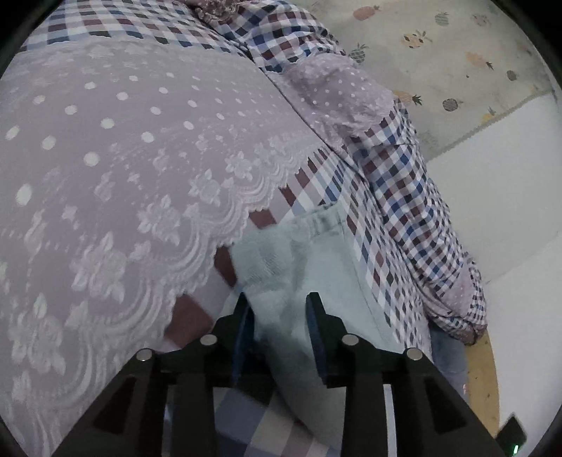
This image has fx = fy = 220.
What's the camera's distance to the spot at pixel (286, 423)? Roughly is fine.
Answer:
Approx. 9 cm
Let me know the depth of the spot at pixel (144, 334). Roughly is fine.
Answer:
Approx. 7 cm
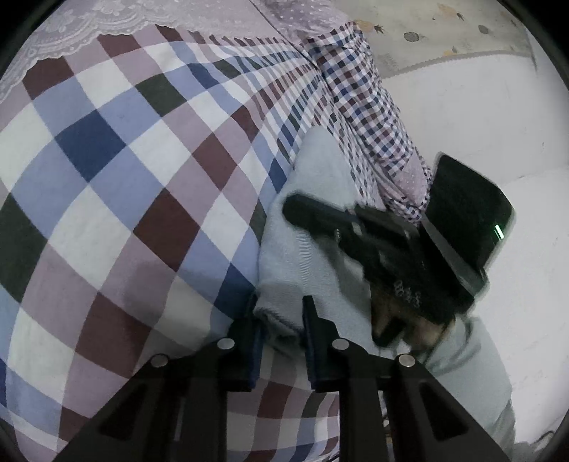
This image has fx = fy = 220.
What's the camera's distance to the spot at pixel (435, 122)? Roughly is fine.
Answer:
Approx. 92 cm
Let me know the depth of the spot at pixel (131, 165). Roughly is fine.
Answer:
Approx. 7 cm
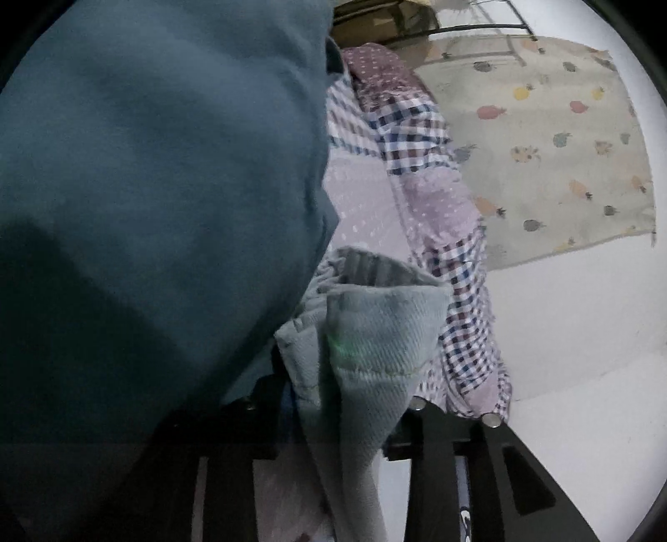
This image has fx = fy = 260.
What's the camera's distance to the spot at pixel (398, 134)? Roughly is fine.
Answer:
Approx. 57 cm
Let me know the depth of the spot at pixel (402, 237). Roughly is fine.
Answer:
Approx. 58 cm
